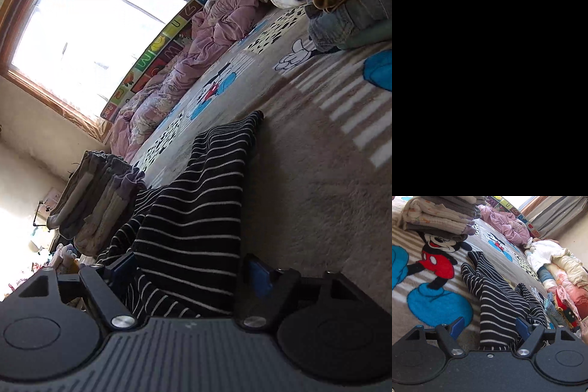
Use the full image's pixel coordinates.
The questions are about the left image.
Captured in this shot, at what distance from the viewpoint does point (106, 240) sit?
1.771 feet

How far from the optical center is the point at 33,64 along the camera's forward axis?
1.44 meters

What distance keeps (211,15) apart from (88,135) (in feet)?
4.90

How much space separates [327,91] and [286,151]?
8.5 cm

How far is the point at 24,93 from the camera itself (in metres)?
1.56

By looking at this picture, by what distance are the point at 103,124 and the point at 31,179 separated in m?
1.04

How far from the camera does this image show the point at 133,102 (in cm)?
153.3

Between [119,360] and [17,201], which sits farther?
[17,201]

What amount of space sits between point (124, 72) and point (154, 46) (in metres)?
0.36

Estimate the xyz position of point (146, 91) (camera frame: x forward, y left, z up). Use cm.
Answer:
(146.1, 34.9, 74.5)

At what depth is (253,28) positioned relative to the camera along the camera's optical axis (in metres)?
0.85

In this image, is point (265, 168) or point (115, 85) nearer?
point (265, 168)

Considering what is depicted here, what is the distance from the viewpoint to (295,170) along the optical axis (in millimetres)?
169

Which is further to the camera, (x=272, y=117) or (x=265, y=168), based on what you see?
(x=272, y=117)

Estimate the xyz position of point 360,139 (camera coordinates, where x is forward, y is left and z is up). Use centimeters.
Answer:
(12.6, -11.7, 4.2)

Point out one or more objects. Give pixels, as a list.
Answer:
- window [86,45]

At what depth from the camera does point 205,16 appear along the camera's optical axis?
111.1 cm

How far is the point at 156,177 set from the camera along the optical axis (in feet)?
1.74
